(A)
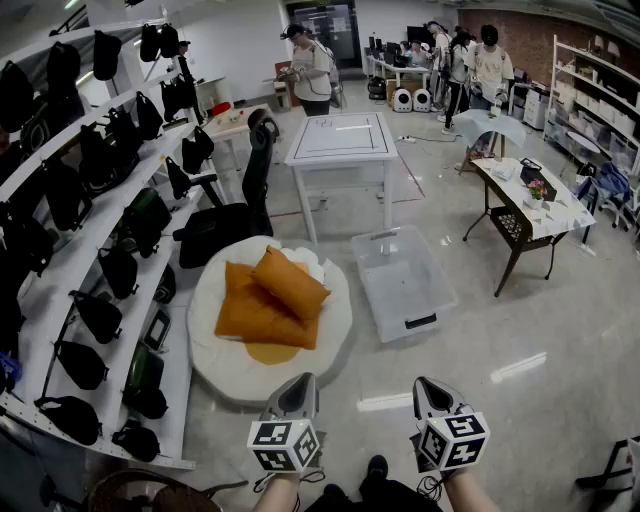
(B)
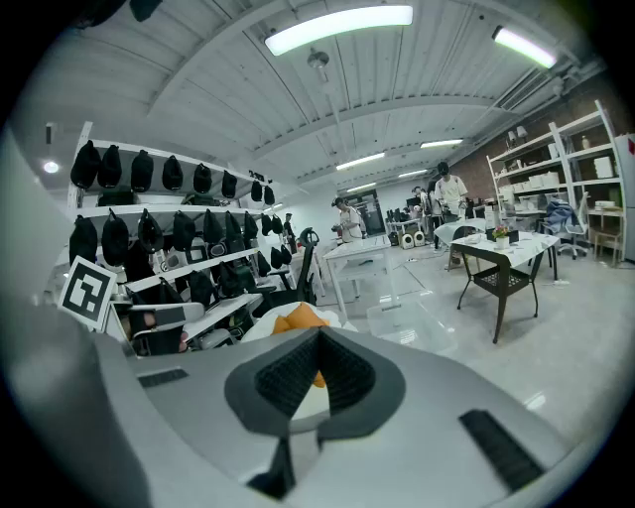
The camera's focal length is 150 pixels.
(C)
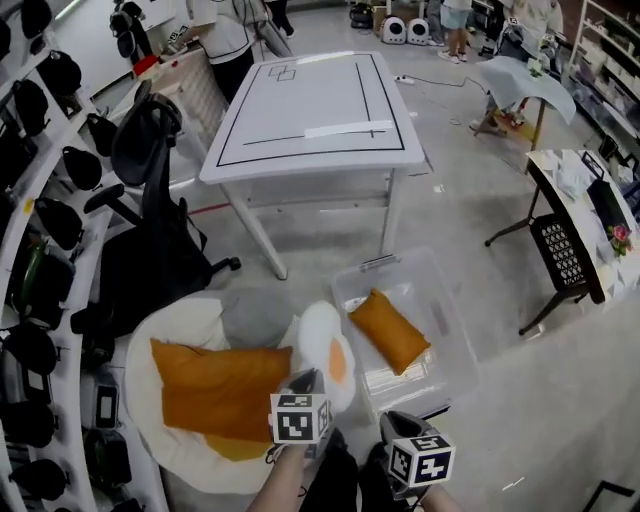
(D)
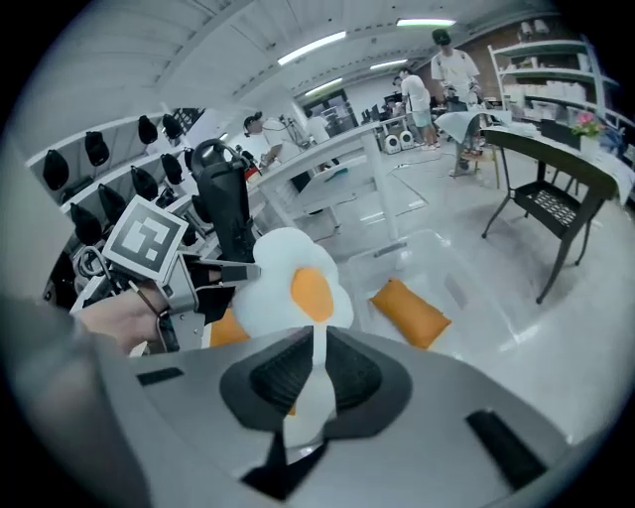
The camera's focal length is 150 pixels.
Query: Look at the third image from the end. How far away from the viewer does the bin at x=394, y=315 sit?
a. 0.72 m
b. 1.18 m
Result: b
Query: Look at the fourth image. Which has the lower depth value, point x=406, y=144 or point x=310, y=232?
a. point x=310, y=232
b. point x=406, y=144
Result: a
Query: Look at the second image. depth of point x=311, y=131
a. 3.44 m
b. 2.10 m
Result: b
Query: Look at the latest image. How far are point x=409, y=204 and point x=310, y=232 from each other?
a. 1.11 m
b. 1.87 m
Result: a
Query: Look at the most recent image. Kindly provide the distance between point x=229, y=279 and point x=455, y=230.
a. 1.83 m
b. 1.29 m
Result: b
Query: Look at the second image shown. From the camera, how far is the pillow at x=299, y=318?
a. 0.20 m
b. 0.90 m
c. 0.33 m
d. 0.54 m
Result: b
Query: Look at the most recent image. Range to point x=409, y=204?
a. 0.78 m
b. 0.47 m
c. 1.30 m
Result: c
